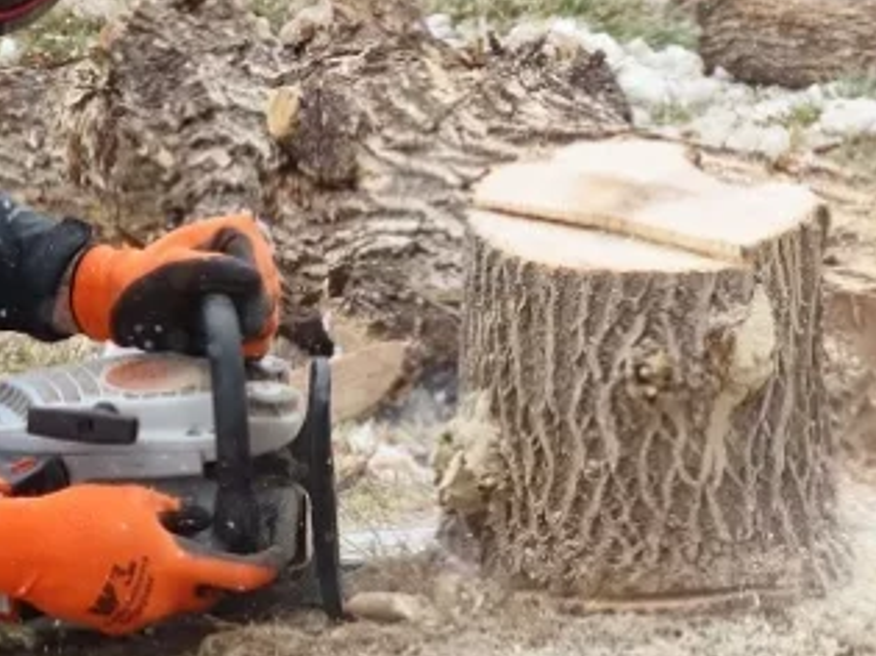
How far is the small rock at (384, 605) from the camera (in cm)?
666.4
